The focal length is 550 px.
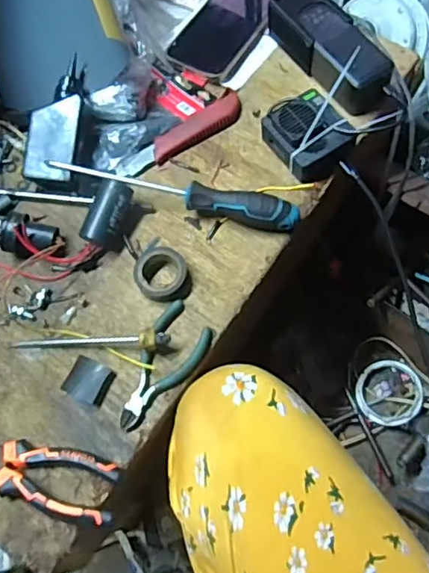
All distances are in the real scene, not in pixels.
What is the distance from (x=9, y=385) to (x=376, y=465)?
1.622 feet

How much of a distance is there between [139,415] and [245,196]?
8.83 inches

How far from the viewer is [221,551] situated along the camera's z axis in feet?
1.52

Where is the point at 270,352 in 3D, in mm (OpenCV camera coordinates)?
(80, 92, 792)

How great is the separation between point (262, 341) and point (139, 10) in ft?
1.51

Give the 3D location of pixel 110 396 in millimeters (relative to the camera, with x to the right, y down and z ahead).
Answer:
(-93, 97, 511)

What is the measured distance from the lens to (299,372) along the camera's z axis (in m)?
0.79

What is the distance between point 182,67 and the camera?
2.083 ft

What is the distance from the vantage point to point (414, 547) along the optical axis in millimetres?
456

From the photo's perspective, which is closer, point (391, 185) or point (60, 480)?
point (60, 480)

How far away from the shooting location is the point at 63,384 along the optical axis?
0.52 metres

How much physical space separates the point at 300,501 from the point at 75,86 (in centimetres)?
45.8

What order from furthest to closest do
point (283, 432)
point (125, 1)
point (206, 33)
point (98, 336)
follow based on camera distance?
point (206, 33), point (125, 1), point (98, 336), point (283, 432)

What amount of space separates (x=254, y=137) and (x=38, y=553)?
439 millimetres

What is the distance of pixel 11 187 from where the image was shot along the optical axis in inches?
23.71

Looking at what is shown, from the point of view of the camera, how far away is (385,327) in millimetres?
764

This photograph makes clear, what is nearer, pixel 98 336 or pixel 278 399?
pixel 278 399

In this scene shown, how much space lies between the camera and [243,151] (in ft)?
1.95

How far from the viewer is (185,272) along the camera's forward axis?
53.2cm

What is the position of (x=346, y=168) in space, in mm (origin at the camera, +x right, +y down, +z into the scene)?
(137, -122, 559)

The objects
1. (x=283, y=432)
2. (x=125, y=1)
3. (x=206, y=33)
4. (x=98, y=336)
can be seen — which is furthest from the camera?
(x=206, y=33)

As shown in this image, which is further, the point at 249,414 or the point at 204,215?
the point at 204,215

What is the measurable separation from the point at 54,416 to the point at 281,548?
0.22m
